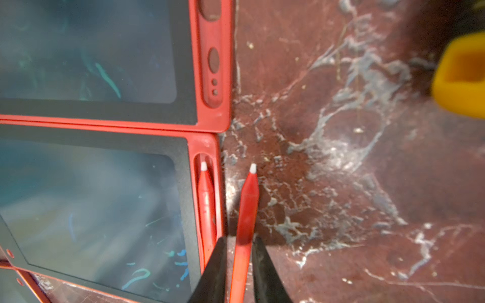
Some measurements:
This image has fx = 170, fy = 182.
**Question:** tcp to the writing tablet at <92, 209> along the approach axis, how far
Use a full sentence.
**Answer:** Ignoring sideways offset, the writing tablet at <92, 209> is ahead of the fingertips along the gripper's axis by 2.4 centimeters.

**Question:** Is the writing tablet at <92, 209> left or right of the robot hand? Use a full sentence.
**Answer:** Compared with the jaws, the writing tablet at <92, 209> is off to the left.

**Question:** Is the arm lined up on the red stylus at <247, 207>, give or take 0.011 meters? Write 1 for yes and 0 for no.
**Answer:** 0

